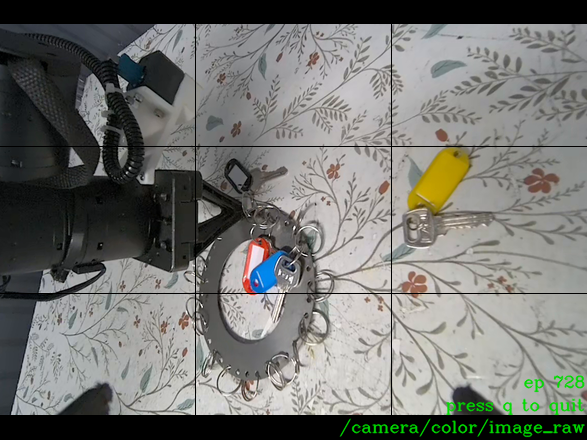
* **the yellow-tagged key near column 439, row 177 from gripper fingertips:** 18.4 cm
